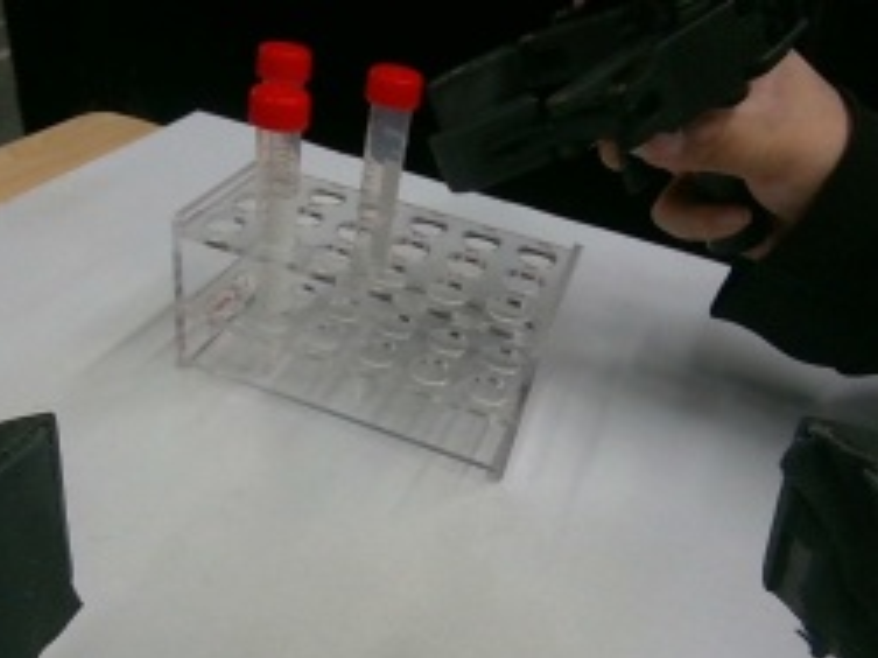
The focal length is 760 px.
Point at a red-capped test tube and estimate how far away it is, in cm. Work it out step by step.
Position in the image: (393, 82)
Edge pixels: (377, 283), (397, 63)
Apparent size = √((397 − 377)² + (283 − 63)²) = 221 px
Real size ≈ 8.9 cm
Distance from the camera = focal length × real size ÷ apparent size = 760 × 8.9 ÷ 221 = 30.6 cm
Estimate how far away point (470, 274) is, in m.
0.31
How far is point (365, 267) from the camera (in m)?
0.30
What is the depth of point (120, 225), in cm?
44.5
